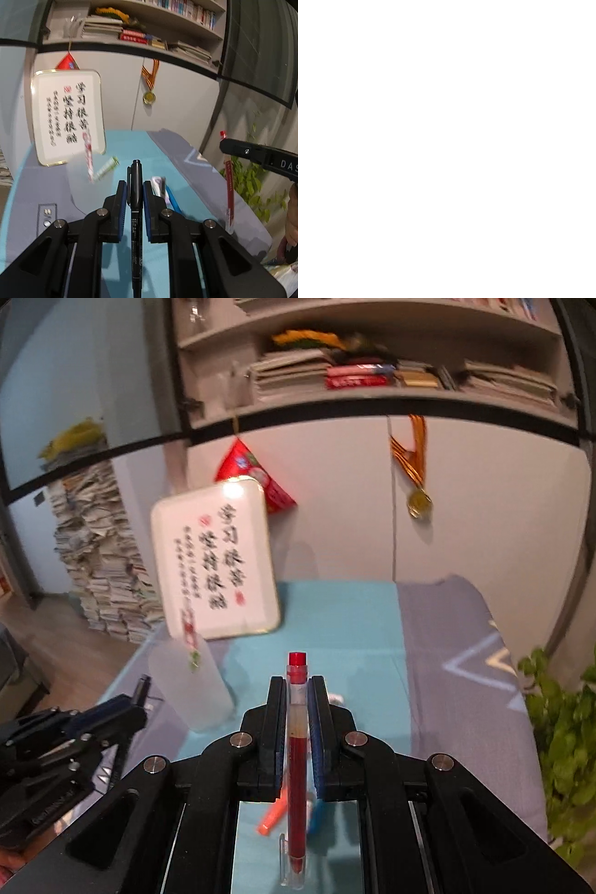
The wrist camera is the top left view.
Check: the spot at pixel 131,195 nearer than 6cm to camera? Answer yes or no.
No
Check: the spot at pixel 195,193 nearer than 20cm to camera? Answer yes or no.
No
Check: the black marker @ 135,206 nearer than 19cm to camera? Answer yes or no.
Yes
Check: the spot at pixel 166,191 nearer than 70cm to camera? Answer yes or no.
Yes
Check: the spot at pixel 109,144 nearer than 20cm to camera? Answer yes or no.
No
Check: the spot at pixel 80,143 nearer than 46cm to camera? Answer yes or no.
Yes
